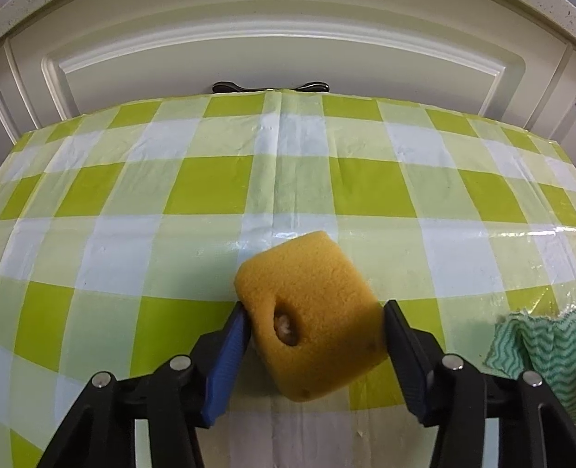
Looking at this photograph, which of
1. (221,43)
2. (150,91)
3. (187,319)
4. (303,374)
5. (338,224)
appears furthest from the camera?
(150,91)

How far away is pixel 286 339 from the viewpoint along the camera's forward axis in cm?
11.0

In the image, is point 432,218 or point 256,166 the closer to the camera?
point 432,218

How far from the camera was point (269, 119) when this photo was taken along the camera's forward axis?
240 millimetres

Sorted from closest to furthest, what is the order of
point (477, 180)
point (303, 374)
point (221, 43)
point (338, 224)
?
1. point (303, 374)
2. point (338, 224)
3. point (477, 180)
4. point (221, 43)

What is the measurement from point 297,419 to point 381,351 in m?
0.05

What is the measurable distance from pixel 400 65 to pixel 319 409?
322 millimetres

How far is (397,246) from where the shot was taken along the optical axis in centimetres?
16.7

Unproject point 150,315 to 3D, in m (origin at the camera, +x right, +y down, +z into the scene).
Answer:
(-0.077, 0.045, 0.142)

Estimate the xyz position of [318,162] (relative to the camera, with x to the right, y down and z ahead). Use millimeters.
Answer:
(22, -53, 208)

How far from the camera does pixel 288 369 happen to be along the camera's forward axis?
0.337ft

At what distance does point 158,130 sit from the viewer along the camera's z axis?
0.24 metres

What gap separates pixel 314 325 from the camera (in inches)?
4.33

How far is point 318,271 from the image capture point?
12.3 centimetres

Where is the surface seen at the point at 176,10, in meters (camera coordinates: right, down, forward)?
(-0.119, -0.223, 0.207)

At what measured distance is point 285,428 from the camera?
0.11 meters

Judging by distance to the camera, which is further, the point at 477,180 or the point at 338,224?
the point at 477,180

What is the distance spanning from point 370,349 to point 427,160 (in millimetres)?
176

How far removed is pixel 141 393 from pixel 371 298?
96 millimetres

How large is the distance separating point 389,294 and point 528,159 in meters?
0.26

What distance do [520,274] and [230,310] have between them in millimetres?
196

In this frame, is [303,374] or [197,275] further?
[197,275]

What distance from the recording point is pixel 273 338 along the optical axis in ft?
0.35
